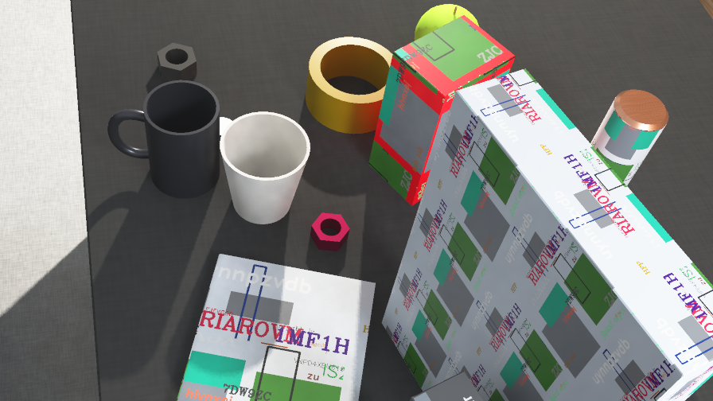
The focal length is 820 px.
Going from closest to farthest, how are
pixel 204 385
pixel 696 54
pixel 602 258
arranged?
pixel 602 258
pixel 204 385
pixel 696 54

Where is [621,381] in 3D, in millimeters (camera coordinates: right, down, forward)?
(147, 100, 455)

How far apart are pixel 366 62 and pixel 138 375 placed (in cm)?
42.5

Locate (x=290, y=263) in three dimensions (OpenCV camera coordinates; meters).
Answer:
(-0.062, 0.060, 0.779)

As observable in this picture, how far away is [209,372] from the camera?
69.0cm

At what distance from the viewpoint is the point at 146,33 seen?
0.938 meters

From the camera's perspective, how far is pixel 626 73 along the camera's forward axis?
1003 millimetres

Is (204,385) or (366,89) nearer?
(204,385)

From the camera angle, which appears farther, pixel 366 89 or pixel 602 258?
pixel 366 89

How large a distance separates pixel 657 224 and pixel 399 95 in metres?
0.342

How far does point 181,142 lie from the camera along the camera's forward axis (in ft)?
2.430

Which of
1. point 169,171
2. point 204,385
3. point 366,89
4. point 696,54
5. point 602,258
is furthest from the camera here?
point 696,54

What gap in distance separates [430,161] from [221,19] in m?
0.341

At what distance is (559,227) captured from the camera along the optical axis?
0.460 metres

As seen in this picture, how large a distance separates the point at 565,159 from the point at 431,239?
0.486 feet

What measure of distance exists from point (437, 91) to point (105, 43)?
416 mm

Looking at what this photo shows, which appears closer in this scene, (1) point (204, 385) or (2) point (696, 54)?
(1) point (204, 385)

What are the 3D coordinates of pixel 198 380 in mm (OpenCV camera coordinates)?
(-132, 151, 685)

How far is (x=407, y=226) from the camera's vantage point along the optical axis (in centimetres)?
82.2

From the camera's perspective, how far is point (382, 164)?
0.842 m

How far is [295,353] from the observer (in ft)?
2.332

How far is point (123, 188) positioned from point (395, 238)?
272 millimetres

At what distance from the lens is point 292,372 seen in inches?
27.55
